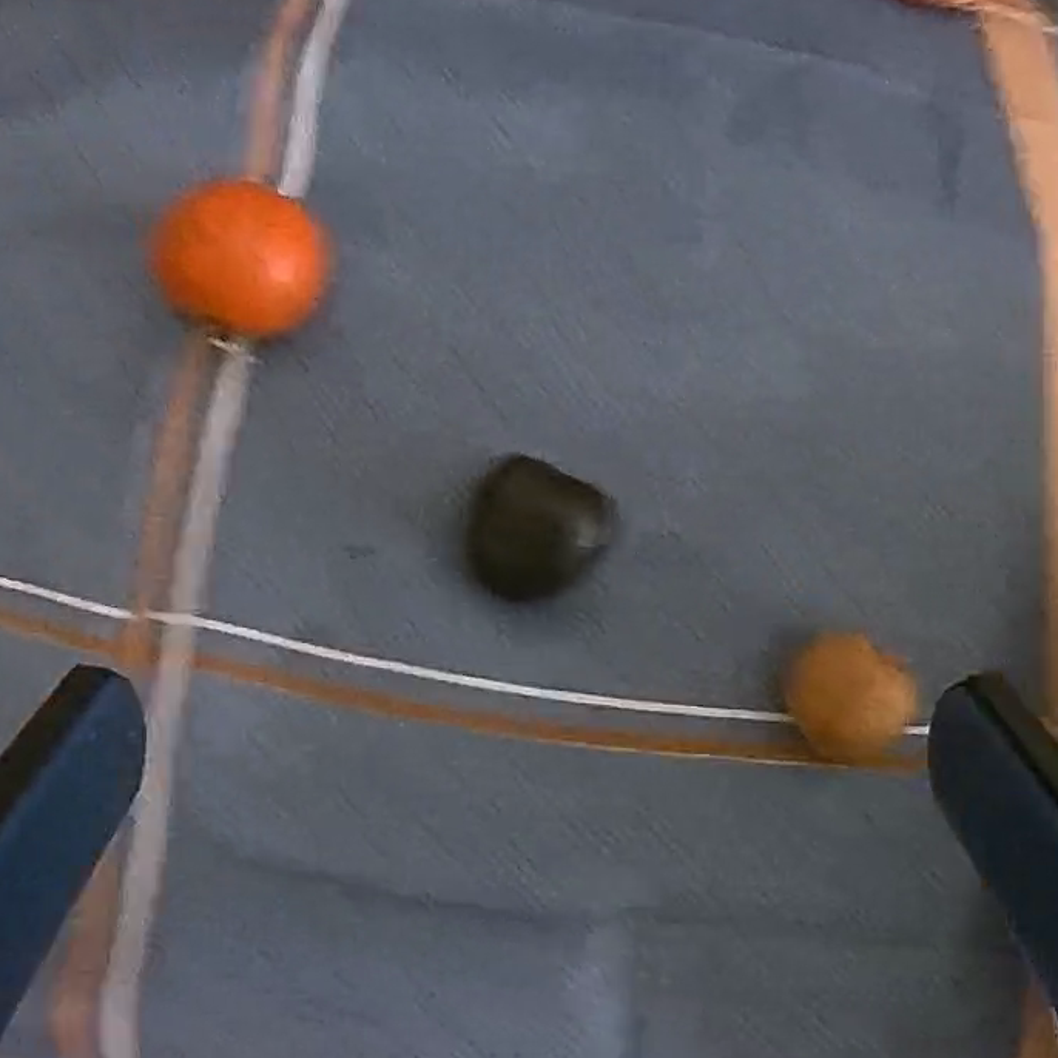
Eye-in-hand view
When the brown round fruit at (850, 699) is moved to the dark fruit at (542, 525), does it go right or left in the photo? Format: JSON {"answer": "left"}
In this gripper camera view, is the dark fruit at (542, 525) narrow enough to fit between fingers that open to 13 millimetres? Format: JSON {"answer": false}
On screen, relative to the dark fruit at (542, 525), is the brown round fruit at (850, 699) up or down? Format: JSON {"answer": "down"}
